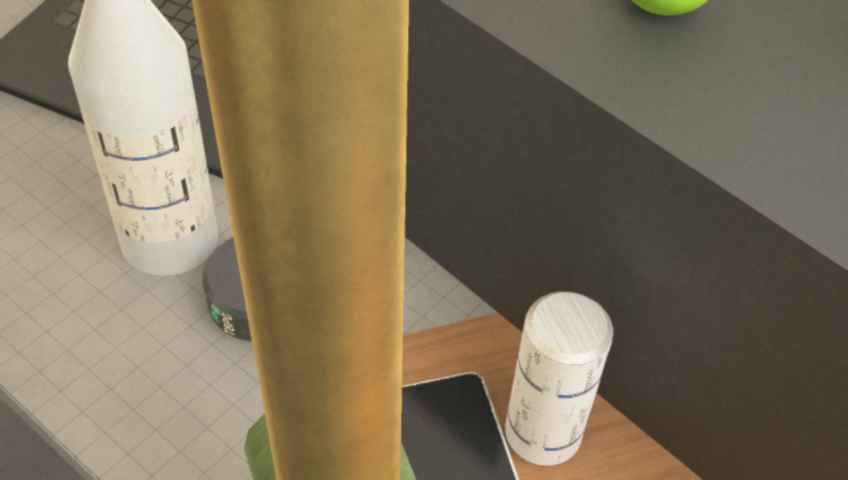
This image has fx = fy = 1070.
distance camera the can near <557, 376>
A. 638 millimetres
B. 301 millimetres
A.
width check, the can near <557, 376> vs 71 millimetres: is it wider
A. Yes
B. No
B.
